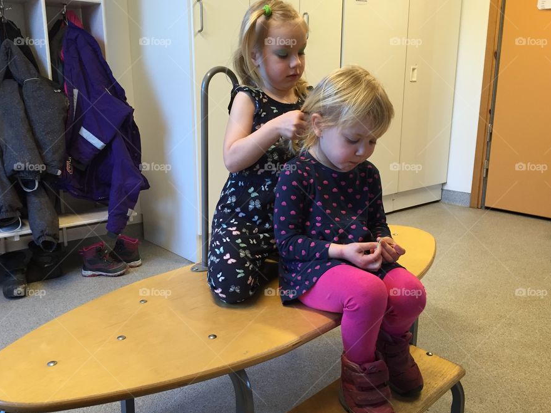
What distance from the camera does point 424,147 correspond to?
356 centimetres

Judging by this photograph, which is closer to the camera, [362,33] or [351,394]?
[351,394]

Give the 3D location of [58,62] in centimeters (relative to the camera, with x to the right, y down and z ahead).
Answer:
(-107, -71, 230)

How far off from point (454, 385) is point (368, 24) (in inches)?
92.3

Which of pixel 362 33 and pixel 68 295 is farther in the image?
pixel 362 33

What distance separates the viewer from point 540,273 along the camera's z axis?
2383 millimetres

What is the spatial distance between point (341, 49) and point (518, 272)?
1.61 metres

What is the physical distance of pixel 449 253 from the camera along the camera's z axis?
267 centimetres

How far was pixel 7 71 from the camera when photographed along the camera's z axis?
6.98 feet

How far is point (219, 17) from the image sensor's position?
2.21m

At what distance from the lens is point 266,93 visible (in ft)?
4.25

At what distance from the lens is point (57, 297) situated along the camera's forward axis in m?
2.06

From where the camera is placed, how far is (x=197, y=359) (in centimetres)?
88

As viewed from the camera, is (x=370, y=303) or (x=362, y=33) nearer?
(x=370, y=303)

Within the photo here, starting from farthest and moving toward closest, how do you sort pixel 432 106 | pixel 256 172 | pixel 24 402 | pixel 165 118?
pixel 432 106 > pixel 165 118 > pixel 256 172 > pixel 24 402

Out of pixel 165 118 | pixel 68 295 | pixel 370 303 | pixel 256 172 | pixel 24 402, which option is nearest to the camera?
pixel 24 402

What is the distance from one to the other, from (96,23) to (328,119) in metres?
1.83

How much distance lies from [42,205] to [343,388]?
1.68 meters

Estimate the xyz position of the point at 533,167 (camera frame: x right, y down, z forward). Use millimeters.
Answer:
(1832, -280, 3345)

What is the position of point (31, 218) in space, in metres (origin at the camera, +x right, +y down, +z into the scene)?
(-1.11, 0.05, 2.11)

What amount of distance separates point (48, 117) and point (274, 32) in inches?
55.1

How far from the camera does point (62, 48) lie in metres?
2.26

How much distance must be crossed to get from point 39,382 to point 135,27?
222 cm
